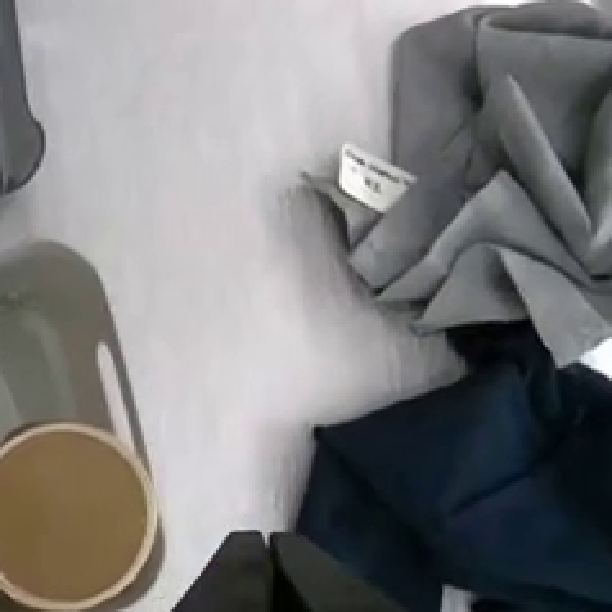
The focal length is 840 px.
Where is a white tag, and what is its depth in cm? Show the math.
Location: (376, 181)
Edges: (340, 165), (399, 195)
Apparent size = sqrt((399 - 340)^2 + (195 - 165)^2) = 66 px
Real size ≈ 3.4 cm
Depth = focal length * real size / apparent size = 840 * 3.4 / 66 = 43.3 cm
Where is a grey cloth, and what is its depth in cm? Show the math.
Location: (536, 230)
Edges: (450, 15), (561, 363)
Apparent size = sqrt((561 - 450)^2 + (363 - 15)^2) = 365 px
Real size ≈ 18.6 cm
Depth = focal length * real size / apparent size = 840 * 18.6 / 365 = 42.8 cm
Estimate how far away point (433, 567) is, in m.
0.395
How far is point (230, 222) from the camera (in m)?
0.406
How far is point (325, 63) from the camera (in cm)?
42.8
